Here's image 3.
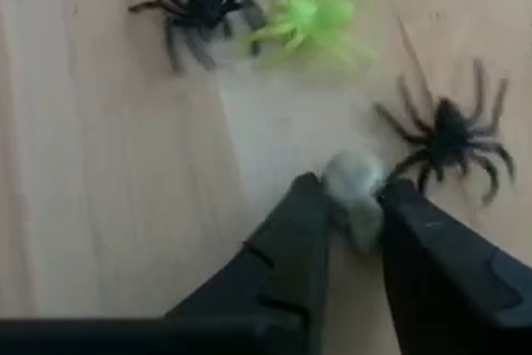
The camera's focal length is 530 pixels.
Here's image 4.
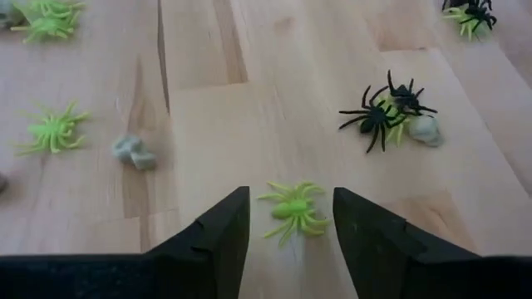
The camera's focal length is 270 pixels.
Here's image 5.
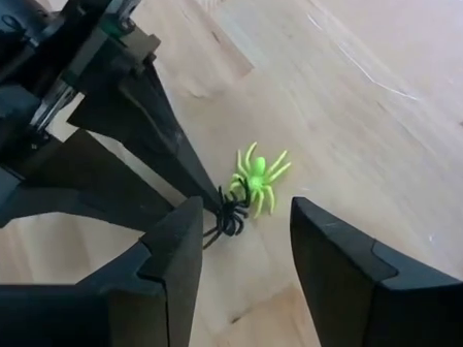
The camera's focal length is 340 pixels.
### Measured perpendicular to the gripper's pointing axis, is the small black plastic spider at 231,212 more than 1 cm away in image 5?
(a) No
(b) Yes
b

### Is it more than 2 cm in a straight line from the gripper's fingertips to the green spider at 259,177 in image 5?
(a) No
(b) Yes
b

